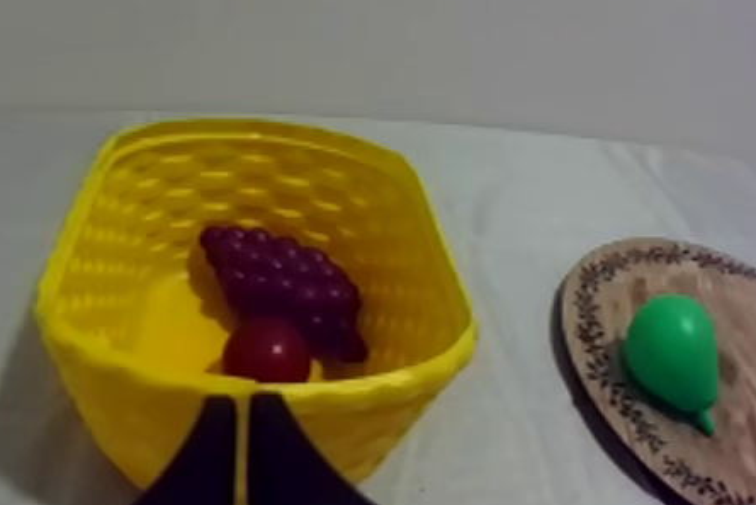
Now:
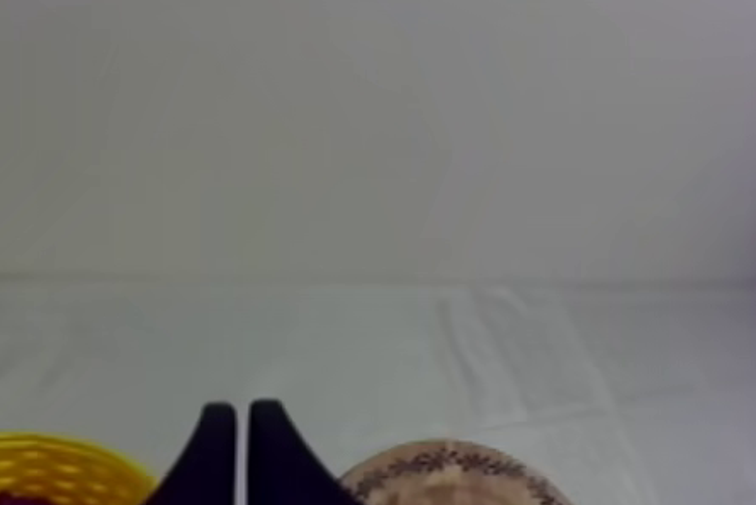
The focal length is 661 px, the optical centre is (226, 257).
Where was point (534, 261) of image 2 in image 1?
[720, 112]
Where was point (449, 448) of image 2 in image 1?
[681, 246]
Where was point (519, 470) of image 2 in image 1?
[753, 272]
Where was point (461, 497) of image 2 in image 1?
[704, 289]
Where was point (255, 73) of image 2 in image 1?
out of view
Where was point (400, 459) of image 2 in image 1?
[636, 249]
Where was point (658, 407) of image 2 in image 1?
out of view
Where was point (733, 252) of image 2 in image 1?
out of view
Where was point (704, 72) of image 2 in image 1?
out of view
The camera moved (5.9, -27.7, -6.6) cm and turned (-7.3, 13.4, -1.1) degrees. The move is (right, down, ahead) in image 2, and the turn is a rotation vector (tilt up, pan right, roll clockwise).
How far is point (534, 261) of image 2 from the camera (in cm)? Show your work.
In image 1: (720, 112)
Lens distortion: too large to triangulate
Depth by eye: about 84.2 cm
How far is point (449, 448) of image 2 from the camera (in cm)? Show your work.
In image 1: (681, 246)
Lens distortion: too large to triangulate
Depth by eye: about 65.7 cm
